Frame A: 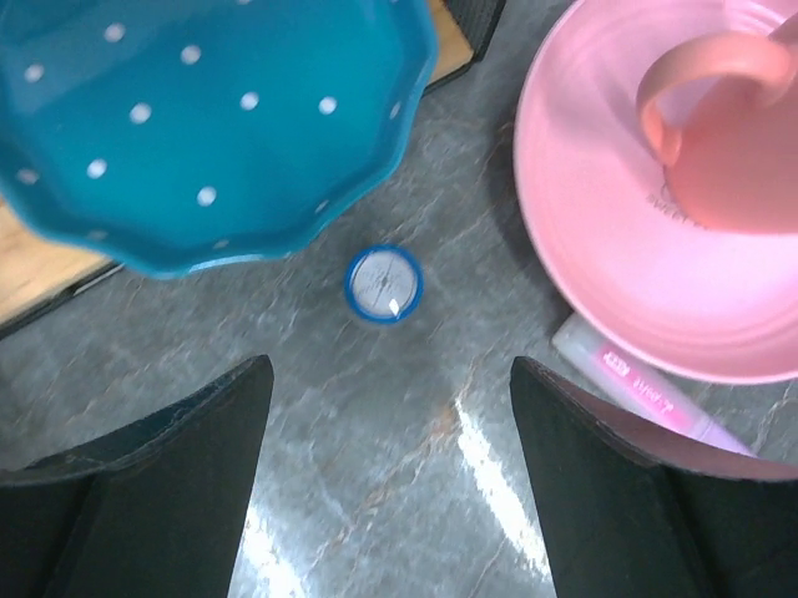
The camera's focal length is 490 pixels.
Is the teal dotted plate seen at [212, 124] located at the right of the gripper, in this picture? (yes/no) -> no
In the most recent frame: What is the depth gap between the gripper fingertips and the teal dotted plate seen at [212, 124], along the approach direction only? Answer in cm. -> 10.9 centimeters.
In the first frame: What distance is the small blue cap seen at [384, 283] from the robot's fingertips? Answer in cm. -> Around 3.2 centimeters to the small blue cap seen at [384, 283].
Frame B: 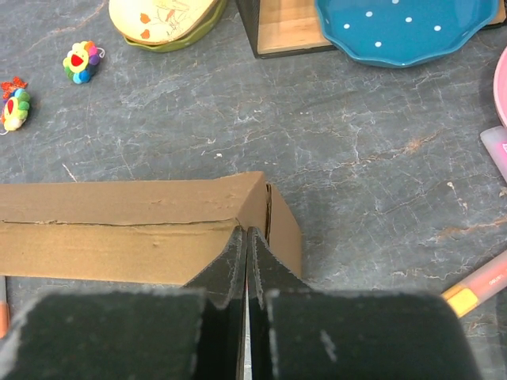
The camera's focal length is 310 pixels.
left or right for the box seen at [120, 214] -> Confirmed: left.
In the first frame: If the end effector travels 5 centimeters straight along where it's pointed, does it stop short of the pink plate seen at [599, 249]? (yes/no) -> yes
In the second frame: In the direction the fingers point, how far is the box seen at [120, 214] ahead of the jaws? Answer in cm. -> Roughly 2.9 centimeters.
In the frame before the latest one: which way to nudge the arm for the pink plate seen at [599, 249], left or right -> The answer is right.
